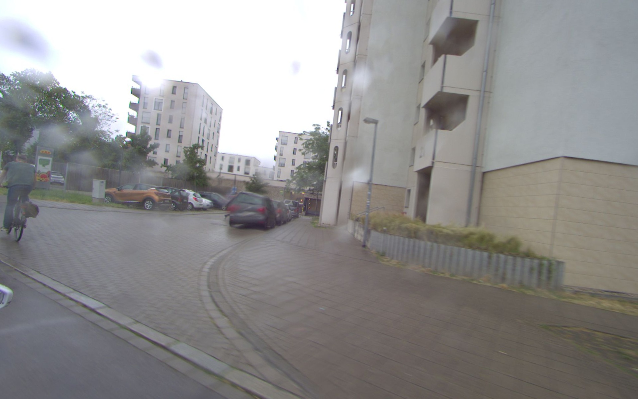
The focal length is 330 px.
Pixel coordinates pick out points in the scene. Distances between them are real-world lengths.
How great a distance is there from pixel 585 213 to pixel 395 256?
15.9 ft

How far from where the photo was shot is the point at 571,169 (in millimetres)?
8086

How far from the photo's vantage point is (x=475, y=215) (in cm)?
1187

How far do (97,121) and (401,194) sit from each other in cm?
4299

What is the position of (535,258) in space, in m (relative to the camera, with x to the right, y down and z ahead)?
(5.16, 1.15, 7.86)

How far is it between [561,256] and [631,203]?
2.14 metres

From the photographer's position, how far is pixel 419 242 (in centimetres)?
935

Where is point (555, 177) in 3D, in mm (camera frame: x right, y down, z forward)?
(5961, -745, 8307)

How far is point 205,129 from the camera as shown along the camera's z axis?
240 ft

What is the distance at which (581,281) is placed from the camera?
810 centimetres

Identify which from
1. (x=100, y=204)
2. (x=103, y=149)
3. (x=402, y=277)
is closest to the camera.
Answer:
(x=402, y=277)

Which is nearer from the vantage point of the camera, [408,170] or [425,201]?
[425,201]

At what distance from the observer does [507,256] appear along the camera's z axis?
317 inches

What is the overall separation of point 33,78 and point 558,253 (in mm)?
88535

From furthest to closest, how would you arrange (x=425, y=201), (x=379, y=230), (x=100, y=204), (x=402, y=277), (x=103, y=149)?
(x=103, y=149), (x=100, y=204), (x=425, y=201), (x=379, y=230), (x=402, y=277)

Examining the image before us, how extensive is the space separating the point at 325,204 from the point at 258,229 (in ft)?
27.0

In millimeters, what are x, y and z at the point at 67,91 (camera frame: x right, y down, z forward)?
(-51672, -22963, 66929)

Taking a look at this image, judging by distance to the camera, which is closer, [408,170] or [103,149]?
[408,170]

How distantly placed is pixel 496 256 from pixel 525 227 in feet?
6.28

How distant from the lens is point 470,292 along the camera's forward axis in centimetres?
700

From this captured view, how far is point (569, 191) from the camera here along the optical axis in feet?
26.6

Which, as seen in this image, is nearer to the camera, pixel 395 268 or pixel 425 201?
pixel 395 268

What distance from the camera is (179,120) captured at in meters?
66.3
